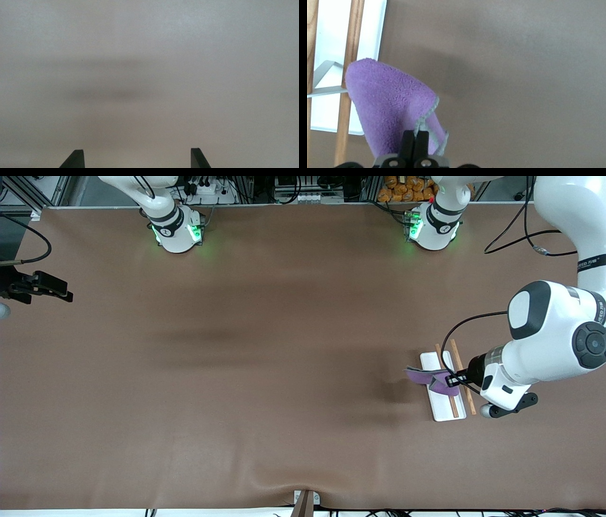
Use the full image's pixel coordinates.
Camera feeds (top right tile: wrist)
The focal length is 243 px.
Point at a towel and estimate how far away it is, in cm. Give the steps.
Pixel: (390, 104)
Endpoints: (359, 118), (438, 97)
Apparent span = √((438 - 359)² + (118 - 97)²) = 82 px
Real span ≈ 6.0 cm
Depth = focal length × real span / apparent span = 243 × 6.0 / 82 = 17.8 cm
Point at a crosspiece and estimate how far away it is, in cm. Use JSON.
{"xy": [323, 91], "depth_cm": 27.7}
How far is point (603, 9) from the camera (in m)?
0.419
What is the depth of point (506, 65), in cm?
42.6
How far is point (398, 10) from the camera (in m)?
0.377
